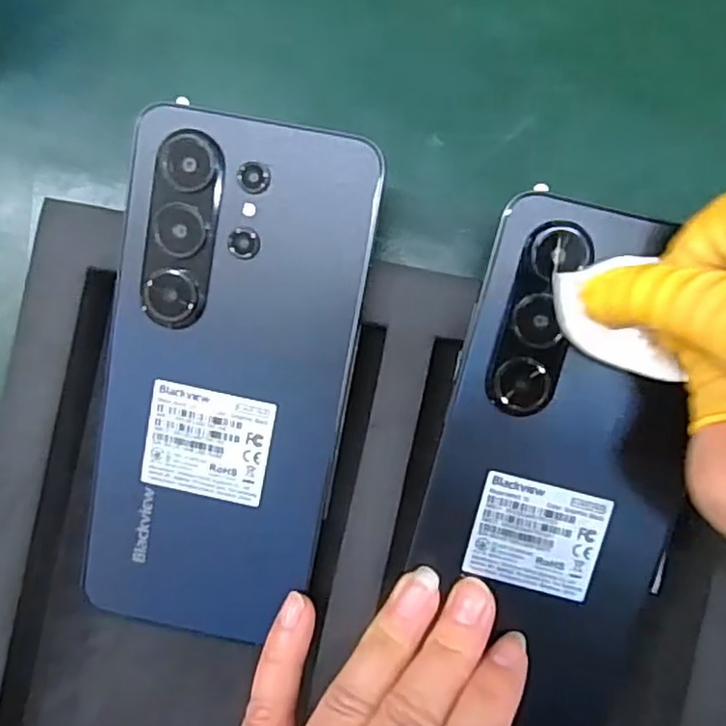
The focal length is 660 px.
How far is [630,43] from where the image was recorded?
237 millimetres

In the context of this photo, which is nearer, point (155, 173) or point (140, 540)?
point (155, 173)

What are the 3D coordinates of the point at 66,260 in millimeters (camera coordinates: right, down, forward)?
(-98, -34, 219)

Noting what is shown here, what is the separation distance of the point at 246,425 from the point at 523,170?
0.134 metres

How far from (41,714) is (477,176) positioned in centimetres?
25.0

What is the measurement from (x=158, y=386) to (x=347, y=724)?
11.8 cm

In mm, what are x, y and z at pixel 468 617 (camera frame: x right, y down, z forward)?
(33, 79, 206)

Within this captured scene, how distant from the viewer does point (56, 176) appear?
0.838 ft

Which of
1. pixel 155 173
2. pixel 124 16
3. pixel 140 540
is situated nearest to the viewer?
pixel 155 173

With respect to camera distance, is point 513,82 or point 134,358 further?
point 513,82

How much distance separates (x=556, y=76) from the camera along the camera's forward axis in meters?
0.239

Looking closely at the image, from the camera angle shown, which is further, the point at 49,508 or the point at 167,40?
the point at 167,40

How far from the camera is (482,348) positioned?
8.12 inches

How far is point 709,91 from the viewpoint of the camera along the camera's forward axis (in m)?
0.236

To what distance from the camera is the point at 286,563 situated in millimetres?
218

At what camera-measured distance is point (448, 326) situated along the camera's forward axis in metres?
0.212

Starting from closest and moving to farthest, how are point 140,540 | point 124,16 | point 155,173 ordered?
1. point 155,173
2. point 140,540
3. point 124,16

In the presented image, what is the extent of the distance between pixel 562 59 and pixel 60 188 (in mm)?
194

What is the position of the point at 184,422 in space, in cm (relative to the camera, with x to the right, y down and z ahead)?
(-5.8, 1.9, 21.4)

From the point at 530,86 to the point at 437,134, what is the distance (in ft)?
0.121

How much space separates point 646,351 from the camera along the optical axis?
0.188 meters

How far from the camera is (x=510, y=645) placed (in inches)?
8.30

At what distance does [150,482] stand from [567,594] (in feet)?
0.462
